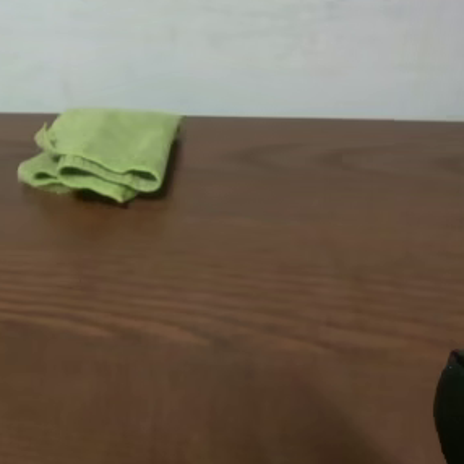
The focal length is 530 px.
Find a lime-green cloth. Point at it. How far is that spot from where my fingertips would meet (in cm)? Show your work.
Where the fingertips would meet: at (185, 377), depth ≈ 9.5 cm
Lime-green cloth: at (101, 154), depth ≈ 46.8 cm
Forward = object depth − fingertip depth = 46.8 − 9.5 = 37.3 cm
Right of the fingertips ≈ -7.8 cm
Down from the fingertips ≈ -6.6 cm
Total distance = √(forward² + right² + down²) = √(37.3² + (-7.8)² + (-6.6)²) = 38.7 cm
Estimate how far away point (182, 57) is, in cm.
63.1
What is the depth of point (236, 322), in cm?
34.0
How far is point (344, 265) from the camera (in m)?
0.384
